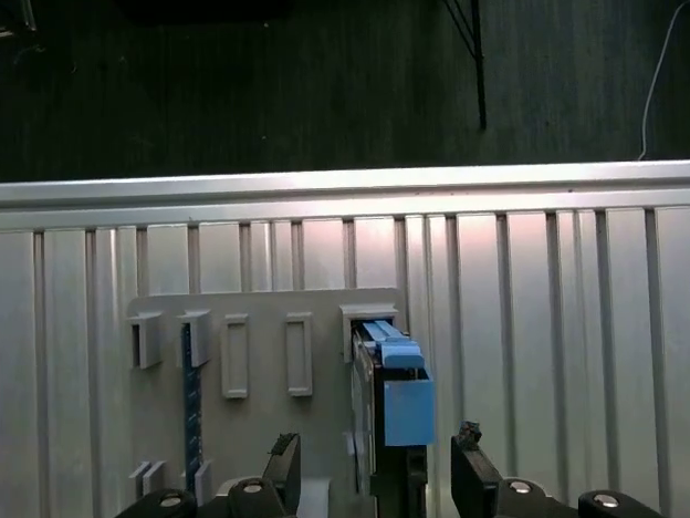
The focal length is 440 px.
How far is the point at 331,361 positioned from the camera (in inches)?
12.74

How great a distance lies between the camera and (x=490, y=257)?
1.110 feet

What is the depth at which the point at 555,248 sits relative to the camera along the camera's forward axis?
34.4cm

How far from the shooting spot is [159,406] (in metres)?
0.322

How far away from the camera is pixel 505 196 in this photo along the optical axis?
0.341 metres

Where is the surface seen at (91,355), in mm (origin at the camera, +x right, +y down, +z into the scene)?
(-192, 73, 328)

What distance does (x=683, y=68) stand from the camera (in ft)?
3.957

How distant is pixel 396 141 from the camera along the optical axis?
1.166 meters

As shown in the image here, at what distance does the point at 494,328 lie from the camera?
33.6 centimetres

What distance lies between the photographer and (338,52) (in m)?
1.175

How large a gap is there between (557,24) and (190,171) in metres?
1.076

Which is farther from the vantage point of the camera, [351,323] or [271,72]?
[271,72]

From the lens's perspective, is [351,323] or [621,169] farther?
[621,169]

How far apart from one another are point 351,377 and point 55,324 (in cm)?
22.6

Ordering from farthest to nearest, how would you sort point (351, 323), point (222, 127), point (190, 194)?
point (222, 127), point (190, 194), point (351, 323)

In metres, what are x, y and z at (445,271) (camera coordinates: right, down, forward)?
(0.077, 0.010, 0.337)

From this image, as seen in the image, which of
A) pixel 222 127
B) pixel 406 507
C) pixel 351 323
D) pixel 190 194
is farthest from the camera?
pixel 222 127

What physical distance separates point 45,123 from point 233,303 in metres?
1.171

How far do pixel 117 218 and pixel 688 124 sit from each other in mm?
1454

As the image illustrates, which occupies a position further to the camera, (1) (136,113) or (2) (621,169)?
(1) (136,113)

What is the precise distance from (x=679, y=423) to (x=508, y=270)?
179 millimetres

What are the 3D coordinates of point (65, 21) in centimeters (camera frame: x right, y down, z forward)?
(-74.7, -63.5, 117.2)

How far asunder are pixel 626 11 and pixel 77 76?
4.953ft
